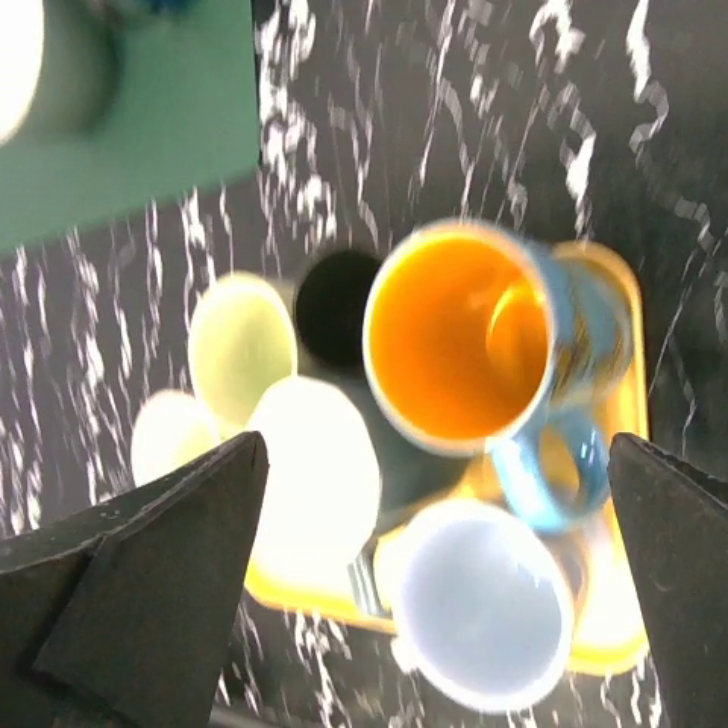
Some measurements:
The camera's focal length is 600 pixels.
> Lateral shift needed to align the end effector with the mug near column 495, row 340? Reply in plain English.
Taken left-right from the claw, the mug near column 495, row 340 is located 3.2 cm to the right.
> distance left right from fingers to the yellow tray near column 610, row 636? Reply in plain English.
Centering the tool tip on the yellow tray near column 610, row 636 calls for a sideways translation of 9.1 cm to the right.
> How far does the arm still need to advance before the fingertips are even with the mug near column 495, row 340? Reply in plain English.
Along the gripper's pointing direction, the mug near column 495, row 340 lies ahead of the fingertips by 14.6 cm.
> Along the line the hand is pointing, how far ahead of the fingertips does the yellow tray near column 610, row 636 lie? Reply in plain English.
Along the tool axis, the yellow tray near column 610, row 636 sits beyond the tool tip by 1.2 cm.
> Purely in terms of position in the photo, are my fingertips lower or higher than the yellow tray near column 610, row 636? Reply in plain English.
The fingertips are higher in the photo.
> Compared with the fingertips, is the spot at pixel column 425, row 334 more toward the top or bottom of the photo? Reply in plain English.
The spot at pixel column 425, row 334 is closer to the top edge than the fingertips.
